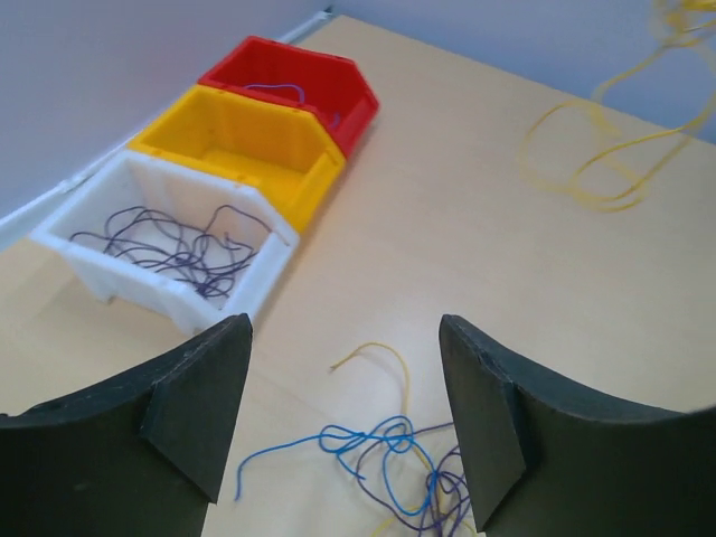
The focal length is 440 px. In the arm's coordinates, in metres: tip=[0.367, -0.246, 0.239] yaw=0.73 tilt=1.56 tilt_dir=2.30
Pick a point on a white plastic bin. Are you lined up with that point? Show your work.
White plastic bin: at (135, 179)
Spot straight below the gripper: (341, 482)
Error right in the image: about -0.204 m
Error up in the image: about 0.250 m
Image right, in the arm's axes = (cos(yaw), sin(yaw)) = (cos(0.73), sin(0.73)) = (0.745, 0.667)
Image up, in the arm's axes = (-sin(yaw), cos(yaw)) = (-0.667, 0.745)
Move = error right * image right + error up * image up = -0.204 * (0.745, 0.667) + 0.250 * (-0.667, 0.745) = (-0.319, 0.050) m
Target = tip + move = (0.367, -0.246) + (-0.319, 0.050) = (0.048, -0.196) m
Distance to move = sqrt((-0.319)^2 + 0.050^2) = 0.323 m
Lined up (within 0.02 m)? 0.323 >= 0.02, so no
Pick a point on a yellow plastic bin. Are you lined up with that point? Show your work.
Yellow plastic bin: at (274, 148)
Spot straight below the gripper: (341, 482)
Error right in the image: about -0.085 m
Error up in the image: about 0.337 m
Image right, in the arm's axes = (cos(yaw), sin(yaw)) = (cos(0.73), sin(0.73)) = (0.745, 0.667)
Image up, in the arm's axes = (-sin(yaw), cos(yaw)) = (-0.667, 0.745)
Move = error right * image right + error up * image up = -0.085 * (0.745, 0.667) + 0.337 * (-0.667, 0.745) = (-0.288, 0.194) m
Target = tip + move = (0.367, -0.246) + (-0.288, 0.194) = (0.079, -0.052) m
Distance to move = sqrt((-0.288)^2 + 0.194^2) = 0.347 m
Lined up (within 0.02 m)? 0.347 >= 0.02, so no
